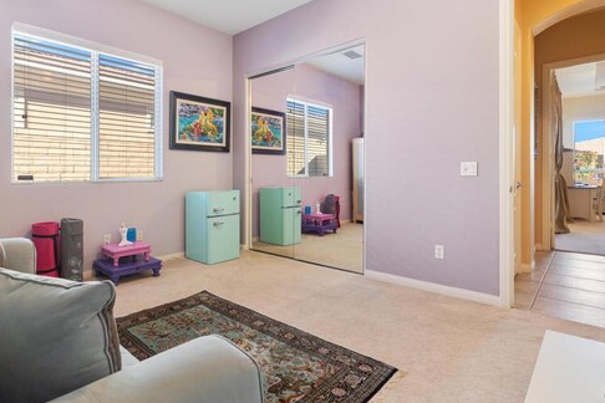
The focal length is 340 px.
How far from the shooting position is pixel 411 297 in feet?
9.62

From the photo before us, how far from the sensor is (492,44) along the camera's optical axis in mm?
2689

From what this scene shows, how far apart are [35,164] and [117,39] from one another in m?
1.50

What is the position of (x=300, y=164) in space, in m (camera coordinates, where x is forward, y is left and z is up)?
(4.34, 0.05, 0.47)

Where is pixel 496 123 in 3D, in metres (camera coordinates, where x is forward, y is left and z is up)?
(2.73, -1.44, 0.60)

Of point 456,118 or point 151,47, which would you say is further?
point 151,47

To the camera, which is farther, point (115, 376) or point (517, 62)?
point (517, 62)

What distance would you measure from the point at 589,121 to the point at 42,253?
11.1 metres

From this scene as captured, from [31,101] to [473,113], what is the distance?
3.75 meters

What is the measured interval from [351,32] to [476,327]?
9.03 feet

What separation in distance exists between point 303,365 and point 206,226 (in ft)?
7.42

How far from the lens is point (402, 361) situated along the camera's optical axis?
1982mm

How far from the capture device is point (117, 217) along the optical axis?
3.42 m

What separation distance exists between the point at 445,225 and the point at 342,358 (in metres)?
1.56

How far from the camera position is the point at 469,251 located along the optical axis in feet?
9.52

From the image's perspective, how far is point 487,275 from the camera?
9.31 ft

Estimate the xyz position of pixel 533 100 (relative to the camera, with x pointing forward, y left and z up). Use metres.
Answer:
(3.97, -2.49, 1.12)

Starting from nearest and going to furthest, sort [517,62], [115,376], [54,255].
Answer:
1. [115,376]
2. [54,255]
3. [517,62]

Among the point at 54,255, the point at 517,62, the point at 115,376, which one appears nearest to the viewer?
the point at 115,376

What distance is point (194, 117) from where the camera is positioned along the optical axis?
4051 mm

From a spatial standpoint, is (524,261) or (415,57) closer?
(415,57)

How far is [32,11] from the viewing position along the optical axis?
2.69 metres

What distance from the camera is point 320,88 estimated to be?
13.9ft
